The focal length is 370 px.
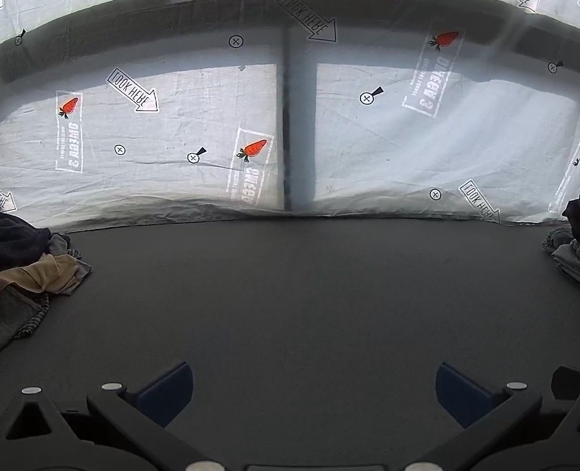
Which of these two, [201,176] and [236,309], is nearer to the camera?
[236,309]

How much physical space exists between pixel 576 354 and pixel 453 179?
51.2 cm

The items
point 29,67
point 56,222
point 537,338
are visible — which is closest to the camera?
point 537,338

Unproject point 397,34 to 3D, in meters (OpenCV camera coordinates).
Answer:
(0.209, -0.416, 0.659)

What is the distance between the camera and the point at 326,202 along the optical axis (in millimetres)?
855

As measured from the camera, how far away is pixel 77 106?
726 mm

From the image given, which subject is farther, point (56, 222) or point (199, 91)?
point (56, 222)

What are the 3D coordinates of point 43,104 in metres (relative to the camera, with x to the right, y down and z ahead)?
(-0.594, -0.332, 0.714)

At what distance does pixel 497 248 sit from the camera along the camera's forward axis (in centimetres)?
73.3

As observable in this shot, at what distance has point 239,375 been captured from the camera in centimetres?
45.9

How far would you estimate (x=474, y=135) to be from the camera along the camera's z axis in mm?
764

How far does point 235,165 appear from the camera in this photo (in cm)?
81.9

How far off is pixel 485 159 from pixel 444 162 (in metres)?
0.108

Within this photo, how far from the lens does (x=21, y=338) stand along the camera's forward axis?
50.7 cm

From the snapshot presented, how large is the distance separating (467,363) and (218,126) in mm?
657

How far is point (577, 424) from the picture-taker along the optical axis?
2.25 inches

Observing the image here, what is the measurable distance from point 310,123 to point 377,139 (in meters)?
0.149

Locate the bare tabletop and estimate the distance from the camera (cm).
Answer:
(315,293), 61.1 cm
